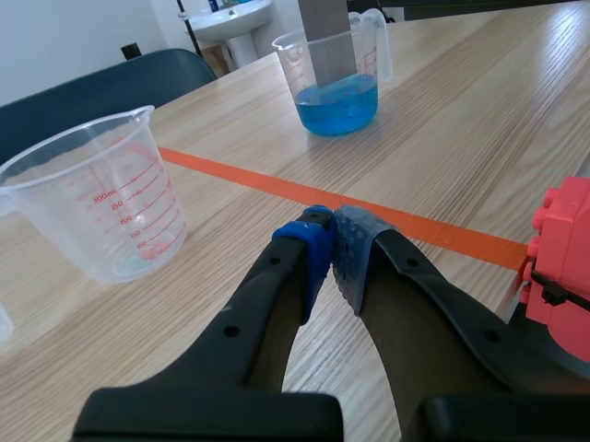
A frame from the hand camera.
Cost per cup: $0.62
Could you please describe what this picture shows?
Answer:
A gripper with blue-tipped fingers is above a wood-grain table with an orange stripe, near an empty clear measuring cup, another holding blue liquid with a grey object in or behind it, and a red plastic object at the right edge.
What's the length of the vector from the spot at pixel (500, 332) to the spot at pixel (138, 22) (cm)? Round it.
Answer:
It's about 242 cm.
Based on this photo, what's the distance between the spot at pixel (438, 246) and the spot at pixel (179, 163) (cm)? Round it.
Answer:
Close to 29 cm.
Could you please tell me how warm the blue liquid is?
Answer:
I'm sorry, but the liquid's temperature can't be told from a photo.
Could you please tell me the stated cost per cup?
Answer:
It is $0.62.
How far is the spot at pixel (376, 197) away from the spot at pixel (264, 217) (cm)? Round it.
Answer:
It comes to 8 cm.
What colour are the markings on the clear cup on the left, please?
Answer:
They are red.
what's the real distance the red block at (562, 267) to the spot at pixel (311, 83)
I need it in cm. Round it.
Answer:
Roughly 24 cm.
